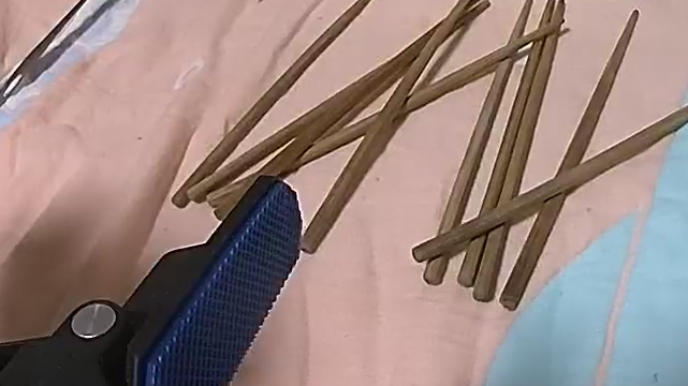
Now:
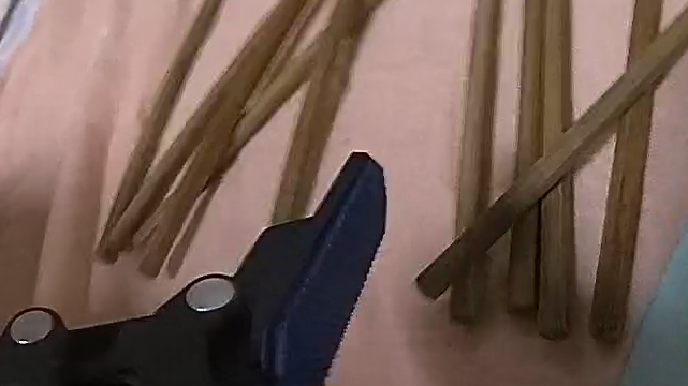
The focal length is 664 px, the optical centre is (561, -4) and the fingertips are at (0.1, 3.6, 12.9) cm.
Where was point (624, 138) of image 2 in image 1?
[543, 213]
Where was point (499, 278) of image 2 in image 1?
[455, 264]
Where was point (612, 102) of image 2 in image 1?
[539, 193]
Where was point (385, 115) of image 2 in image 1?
[405, 173]
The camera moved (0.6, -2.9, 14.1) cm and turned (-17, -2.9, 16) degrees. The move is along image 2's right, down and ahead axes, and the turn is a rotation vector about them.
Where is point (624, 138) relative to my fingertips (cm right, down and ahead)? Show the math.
Same point in image 1: (543, 213)
Lens distortion: too large to triangulate
Estimated depth ≈ 17.1 cm
Right of the camera = (x - centre x) * depth / focal length = (624 - 561) * 17.1 / 664 = 1.6 cm
Down from the camera = (y - centre y) * depth / focal length = (138 - (-4)) * 17.1 / 664 = 3.7 cm
From the fingertips = (right, down, depth) - fingertips = (1.6, 3.7, 17.1) - (0.1, 3.6, 12.9) = (1.5, 0.1, 4.2) cm
Between the fingers? no
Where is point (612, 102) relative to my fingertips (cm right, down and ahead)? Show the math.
Same point in image 1: (539, 193)
Lens distortion: too large to triangulate
Estimated depth ≈ 17.6 cm
Right of the camera = (x - centre x) * depth / focal length = (612 - 561) * 17.6 / 664 = 1.4 cm
Down from the camera = (y - centre y) * depth / focal length = (102 - (-4)) * 17.6 / 664 = 2.8 cm
From the fingertips = (right, down, depth) - fingertips = (1.4, 2.8, 17.6) - (0.1, 3.6, 12.9) = (1.3, -0.8, 4.7) cm
Between the fingers? no
